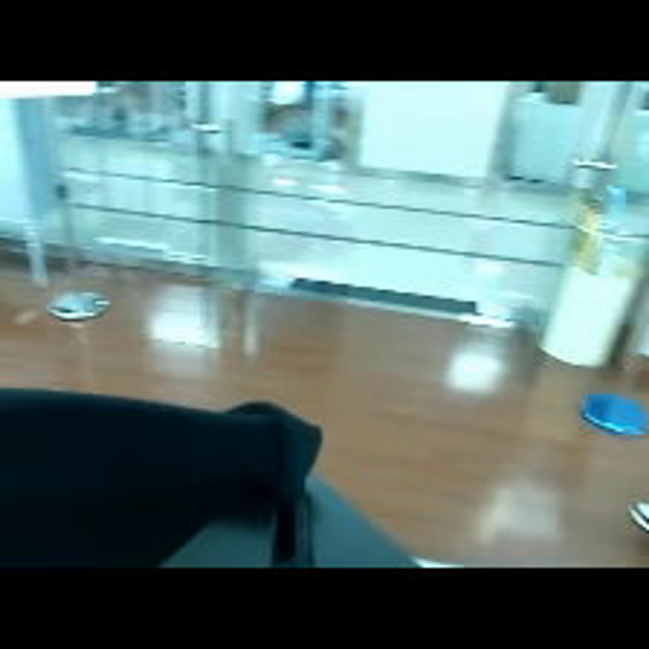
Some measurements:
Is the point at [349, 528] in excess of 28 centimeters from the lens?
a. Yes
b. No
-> b. No
